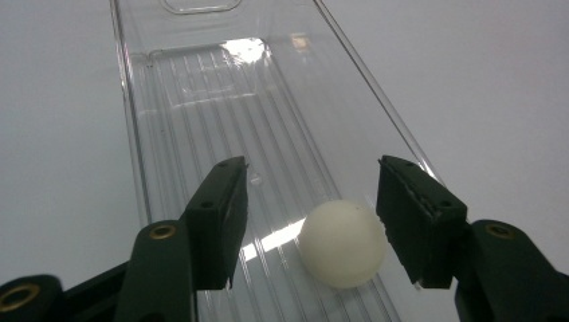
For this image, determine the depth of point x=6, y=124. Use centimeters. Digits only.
17.6
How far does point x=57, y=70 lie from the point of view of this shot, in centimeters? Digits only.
20.0
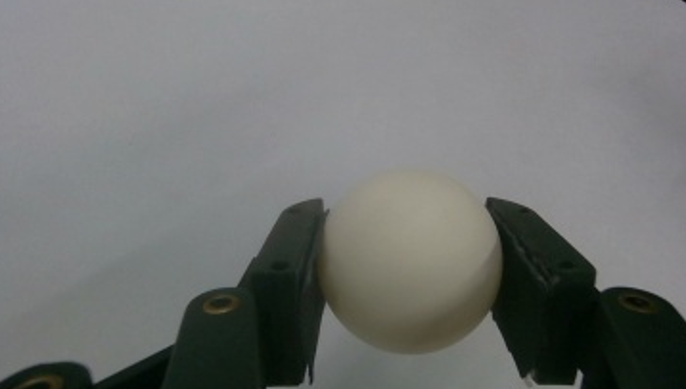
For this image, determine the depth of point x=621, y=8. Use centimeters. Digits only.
35.2
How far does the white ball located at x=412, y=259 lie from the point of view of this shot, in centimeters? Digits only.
6.6
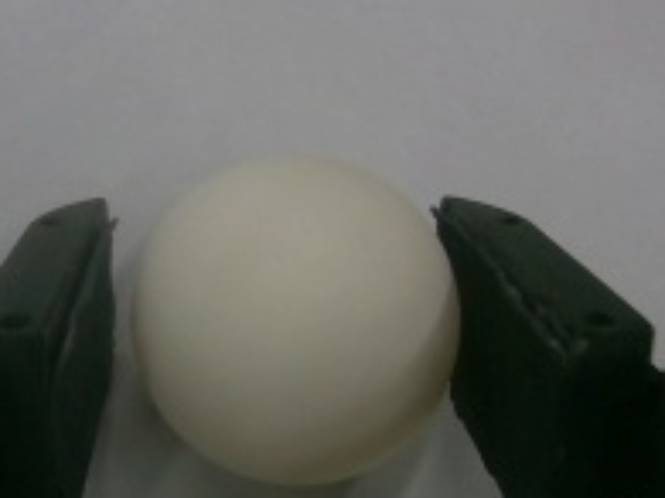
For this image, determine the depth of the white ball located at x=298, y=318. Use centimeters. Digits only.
7.0
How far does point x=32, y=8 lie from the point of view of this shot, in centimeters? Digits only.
13.3
